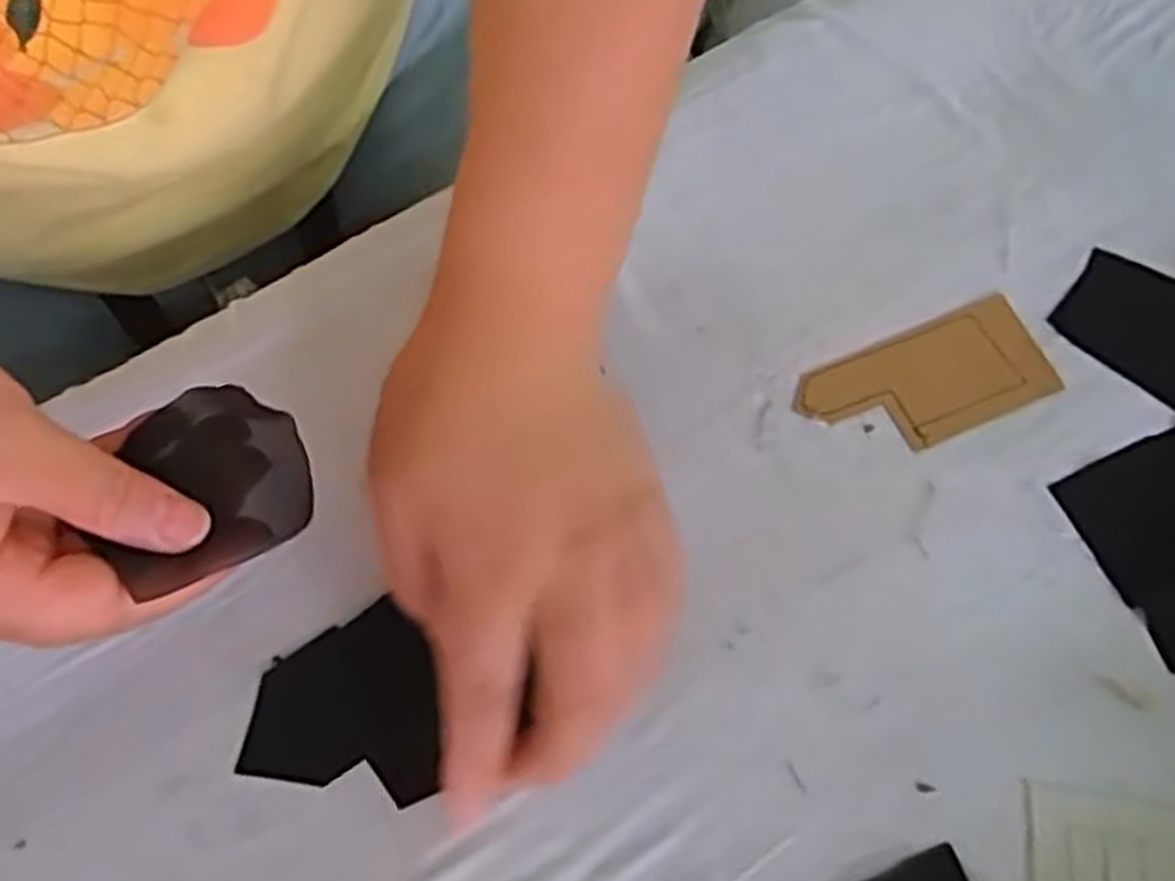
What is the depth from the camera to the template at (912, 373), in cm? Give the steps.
Edge pixels: (799, 414), (1022, 322)
True size parallel to the image plane ≈ 8.3 cm
Apparent size = √((1022 - 799)² + (414 - 322)²) = 241 px
Focal length ≈ 1010 px
Depth = focal length · true size / apparent size = 1010 · 8.3 / 241 = 34.8 cm
